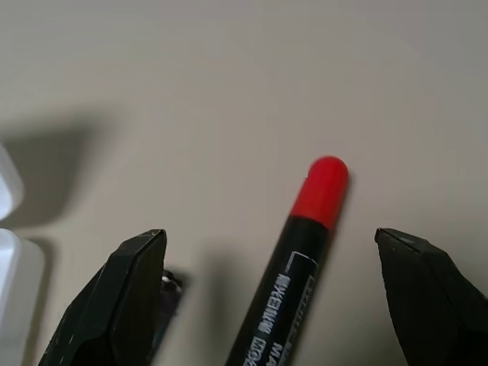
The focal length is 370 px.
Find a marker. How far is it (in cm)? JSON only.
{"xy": [263, 346], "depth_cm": 11.5}
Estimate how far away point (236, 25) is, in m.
0.223
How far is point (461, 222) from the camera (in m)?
0.138
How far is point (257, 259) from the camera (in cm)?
14.7
